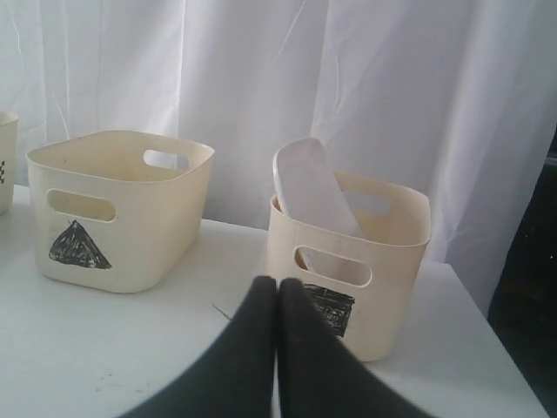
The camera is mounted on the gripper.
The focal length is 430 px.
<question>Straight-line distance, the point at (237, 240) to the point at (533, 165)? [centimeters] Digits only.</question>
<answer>52.3</answer>
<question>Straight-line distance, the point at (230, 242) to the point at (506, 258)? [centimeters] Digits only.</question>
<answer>52.7</answer>
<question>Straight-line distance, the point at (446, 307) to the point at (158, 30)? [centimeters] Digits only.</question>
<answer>64.9</answer>
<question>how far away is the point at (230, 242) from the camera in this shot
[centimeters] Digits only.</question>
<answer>71.3</answer>
